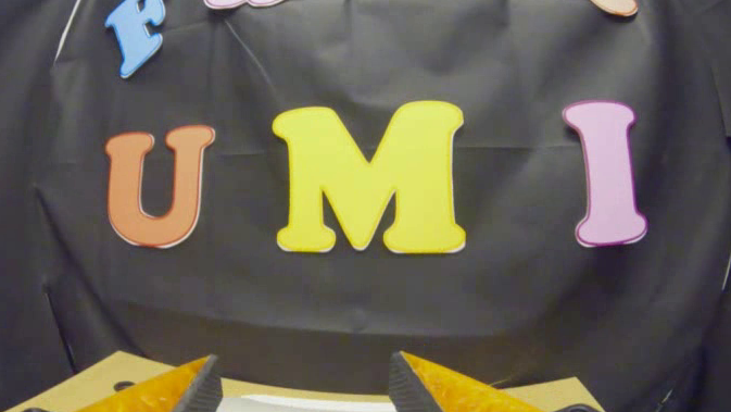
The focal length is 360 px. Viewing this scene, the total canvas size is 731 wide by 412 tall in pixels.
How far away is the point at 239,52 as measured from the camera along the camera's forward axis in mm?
647

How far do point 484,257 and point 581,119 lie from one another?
0.344m

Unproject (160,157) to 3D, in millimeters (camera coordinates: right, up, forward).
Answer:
(-449, 126, 662)

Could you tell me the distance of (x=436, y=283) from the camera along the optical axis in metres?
0.603

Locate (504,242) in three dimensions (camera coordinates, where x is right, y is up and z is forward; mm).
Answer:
(250, -72, 580)

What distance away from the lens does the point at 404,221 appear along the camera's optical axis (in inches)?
24.02

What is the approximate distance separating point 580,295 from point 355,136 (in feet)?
1.803

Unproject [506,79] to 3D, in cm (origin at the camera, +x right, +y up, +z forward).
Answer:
(27.6, 26.4, 57.8)

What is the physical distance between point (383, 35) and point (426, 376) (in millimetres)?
666

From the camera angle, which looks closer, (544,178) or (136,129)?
(544,178)

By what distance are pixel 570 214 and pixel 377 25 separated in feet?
1.789

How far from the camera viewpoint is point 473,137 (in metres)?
0.589

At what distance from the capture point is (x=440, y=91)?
596mm

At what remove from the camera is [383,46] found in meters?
0.609

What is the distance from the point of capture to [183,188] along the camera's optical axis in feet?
2.143

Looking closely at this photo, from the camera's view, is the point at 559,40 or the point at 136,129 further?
the point at 136,129

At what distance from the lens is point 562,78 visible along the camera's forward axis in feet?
1.808

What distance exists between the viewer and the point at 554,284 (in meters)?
0.560

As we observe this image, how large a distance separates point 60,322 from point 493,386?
3.852 ft

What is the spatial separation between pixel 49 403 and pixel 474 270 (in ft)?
2.991
